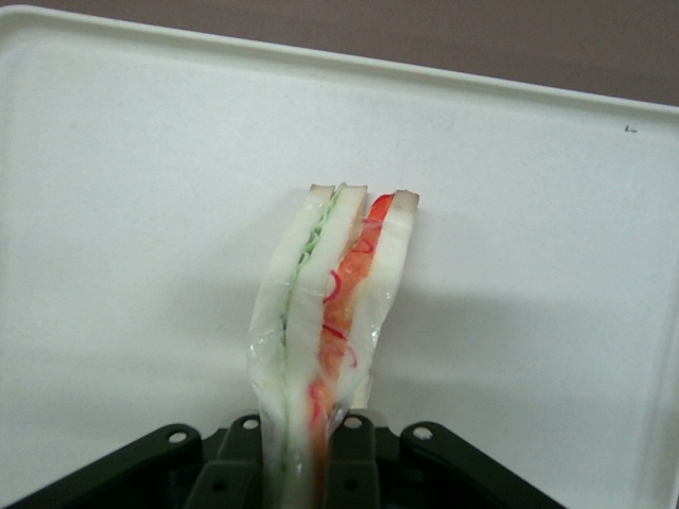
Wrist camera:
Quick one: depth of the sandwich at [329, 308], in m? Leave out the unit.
0.14
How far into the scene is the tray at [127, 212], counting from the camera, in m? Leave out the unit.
0.20
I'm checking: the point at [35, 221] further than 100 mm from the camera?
yes
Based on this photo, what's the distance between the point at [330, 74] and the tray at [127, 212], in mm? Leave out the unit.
121
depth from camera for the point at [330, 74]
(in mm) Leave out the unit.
201
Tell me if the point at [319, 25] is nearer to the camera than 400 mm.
yes
